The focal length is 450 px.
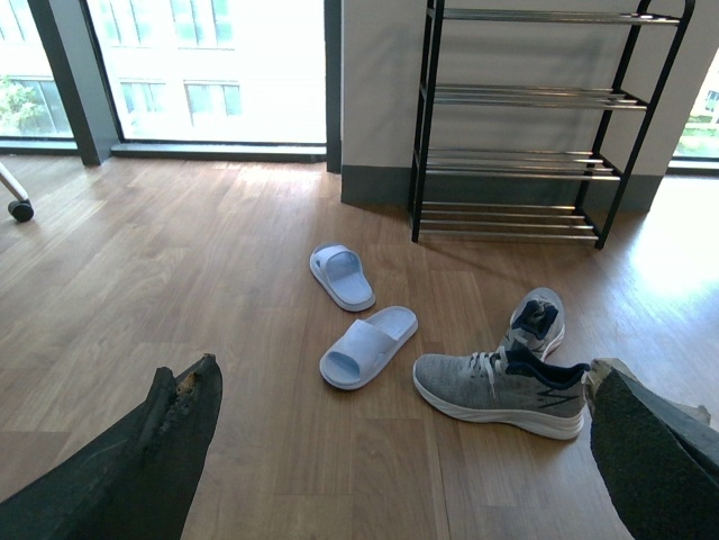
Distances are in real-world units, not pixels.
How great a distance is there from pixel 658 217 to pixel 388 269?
866mm

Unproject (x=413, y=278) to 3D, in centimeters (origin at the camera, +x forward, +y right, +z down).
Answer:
(107.4, 12.9, 0.6)

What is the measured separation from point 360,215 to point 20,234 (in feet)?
3.232

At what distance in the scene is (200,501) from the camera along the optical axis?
62.9cm

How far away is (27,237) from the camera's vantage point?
4.139 feet

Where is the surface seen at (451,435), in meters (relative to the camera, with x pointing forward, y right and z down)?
(0.717, 0.146, 0.256)

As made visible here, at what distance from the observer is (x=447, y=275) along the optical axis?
1078 millimetres

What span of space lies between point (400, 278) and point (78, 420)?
69.7 centimetres

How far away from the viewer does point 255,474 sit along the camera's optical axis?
66.4 cm

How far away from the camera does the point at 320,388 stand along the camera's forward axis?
0.792 m

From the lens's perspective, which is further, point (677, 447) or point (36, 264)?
point (36, 264)

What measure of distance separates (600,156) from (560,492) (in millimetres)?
937

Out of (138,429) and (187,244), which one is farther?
(187,244)

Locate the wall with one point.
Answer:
[382, 90]

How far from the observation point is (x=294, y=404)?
2.497ft

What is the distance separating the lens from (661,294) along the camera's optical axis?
0.994 meters

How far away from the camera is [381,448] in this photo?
0.697 metres

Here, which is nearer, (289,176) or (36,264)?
(36,264)
